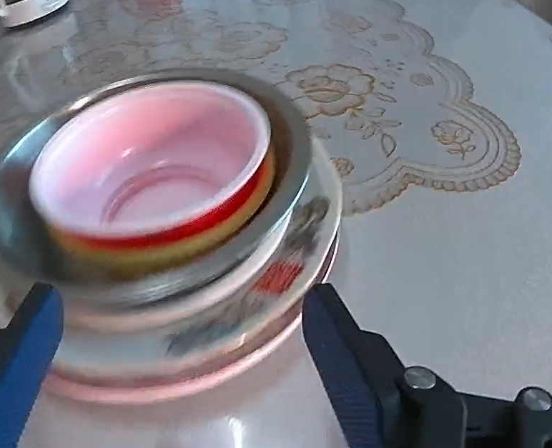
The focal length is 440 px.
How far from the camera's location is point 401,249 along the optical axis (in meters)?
0.235

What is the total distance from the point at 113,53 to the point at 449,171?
0.389 meters

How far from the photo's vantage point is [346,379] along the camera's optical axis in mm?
91

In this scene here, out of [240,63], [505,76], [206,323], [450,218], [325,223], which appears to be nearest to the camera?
[206,323]

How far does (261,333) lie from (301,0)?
1.557 feet

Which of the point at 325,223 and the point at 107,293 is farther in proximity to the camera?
the point at 325,223

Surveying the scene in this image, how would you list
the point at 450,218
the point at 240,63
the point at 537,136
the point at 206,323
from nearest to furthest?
1. the point at 206,323
2. the point at 450,218
3. the point at 537,136
4. the point at 240,63

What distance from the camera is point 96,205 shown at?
8.75 inches

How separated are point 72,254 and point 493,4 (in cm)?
56.0

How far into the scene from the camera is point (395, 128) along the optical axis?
307 millimetres

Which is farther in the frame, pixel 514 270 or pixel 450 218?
pixel 450 218

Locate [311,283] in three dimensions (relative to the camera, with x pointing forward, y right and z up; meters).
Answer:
(0.179, 0.015, -0.024)

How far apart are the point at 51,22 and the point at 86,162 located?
21.45 inches

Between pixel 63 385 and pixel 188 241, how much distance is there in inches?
3.33

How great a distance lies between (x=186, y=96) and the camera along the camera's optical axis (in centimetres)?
22.9

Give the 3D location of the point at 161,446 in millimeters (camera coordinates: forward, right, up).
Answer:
(169, -44, -98)

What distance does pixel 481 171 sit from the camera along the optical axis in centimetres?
26.8

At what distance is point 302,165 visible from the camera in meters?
0.182

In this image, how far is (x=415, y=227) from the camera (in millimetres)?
244

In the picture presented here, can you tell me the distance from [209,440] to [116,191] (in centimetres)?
14.5

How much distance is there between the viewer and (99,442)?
0.169 meters

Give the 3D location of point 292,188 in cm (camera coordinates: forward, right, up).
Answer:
(17.3, 0.7, 1.4)

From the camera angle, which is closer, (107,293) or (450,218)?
(107,293)
